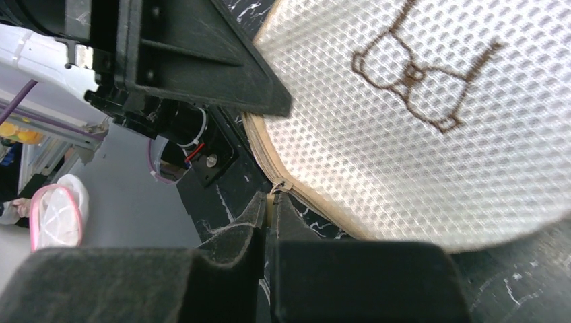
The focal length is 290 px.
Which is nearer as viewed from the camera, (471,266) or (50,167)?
(471,266)

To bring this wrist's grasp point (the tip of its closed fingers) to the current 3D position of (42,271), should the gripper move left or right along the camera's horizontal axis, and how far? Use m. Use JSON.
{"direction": "left", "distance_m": 0.019}

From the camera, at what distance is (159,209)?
0.450 meters

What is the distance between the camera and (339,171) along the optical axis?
146mm

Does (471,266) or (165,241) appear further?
(165,241)

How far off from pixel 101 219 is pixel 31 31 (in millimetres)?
340

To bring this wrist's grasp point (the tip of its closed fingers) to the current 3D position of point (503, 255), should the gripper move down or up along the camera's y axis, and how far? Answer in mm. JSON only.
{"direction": "down", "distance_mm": 47}

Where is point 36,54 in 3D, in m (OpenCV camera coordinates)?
(-0.276, -0.121, 0.318)

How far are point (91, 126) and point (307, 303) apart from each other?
2.559 feet

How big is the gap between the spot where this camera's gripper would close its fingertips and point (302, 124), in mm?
43

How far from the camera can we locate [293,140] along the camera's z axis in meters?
0.156

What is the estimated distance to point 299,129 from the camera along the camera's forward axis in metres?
0.157

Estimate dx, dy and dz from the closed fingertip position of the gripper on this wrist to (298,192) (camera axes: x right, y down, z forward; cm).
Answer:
(1.4, -0.4, -0.7)

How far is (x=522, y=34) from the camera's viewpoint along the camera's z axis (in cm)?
10.4

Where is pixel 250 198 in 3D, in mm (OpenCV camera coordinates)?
(-43, 41, 356)

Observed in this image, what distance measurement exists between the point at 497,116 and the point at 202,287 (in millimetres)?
125

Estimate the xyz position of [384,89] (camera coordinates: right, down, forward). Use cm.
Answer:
(4.6, -3.5, 13.4)

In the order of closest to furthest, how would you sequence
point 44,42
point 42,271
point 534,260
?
point 42,271, point 534,260, point 44,42

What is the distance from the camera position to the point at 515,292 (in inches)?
7.71

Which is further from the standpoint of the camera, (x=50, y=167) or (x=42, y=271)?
(x=50, y=167)

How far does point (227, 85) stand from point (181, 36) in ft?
0.106

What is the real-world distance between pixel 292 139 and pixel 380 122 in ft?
0.150

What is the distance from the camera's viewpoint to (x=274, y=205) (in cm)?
12.3

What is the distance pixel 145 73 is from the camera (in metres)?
0.144

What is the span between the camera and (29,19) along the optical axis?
143 mm

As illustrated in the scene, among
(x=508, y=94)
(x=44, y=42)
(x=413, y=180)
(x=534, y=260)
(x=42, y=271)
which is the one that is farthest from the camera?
(x=44, y=42)

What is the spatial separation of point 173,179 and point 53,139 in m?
0.536
